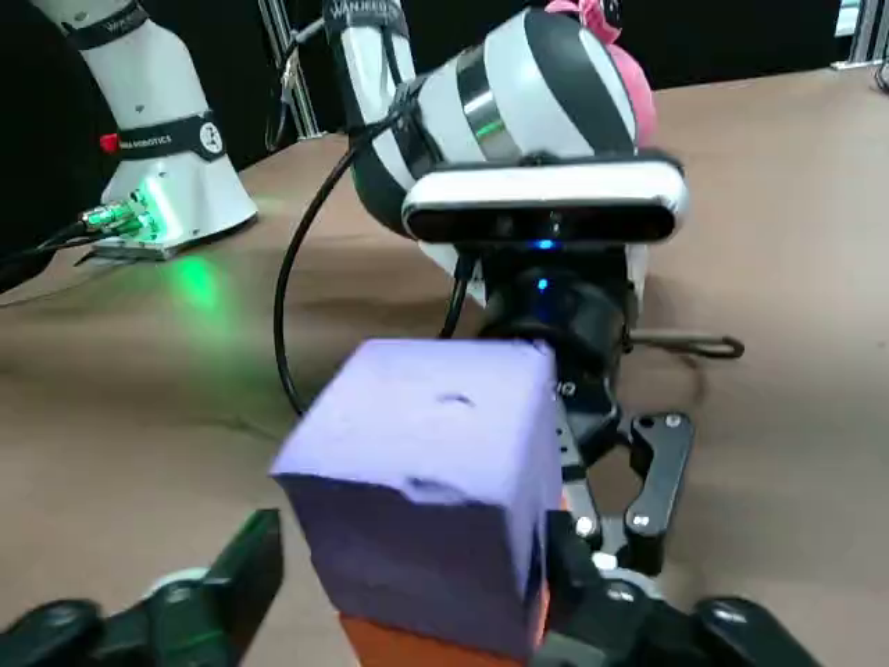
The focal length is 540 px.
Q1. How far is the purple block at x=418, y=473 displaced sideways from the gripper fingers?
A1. right by 0.003 m

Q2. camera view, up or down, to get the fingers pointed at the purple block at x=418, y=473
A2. up

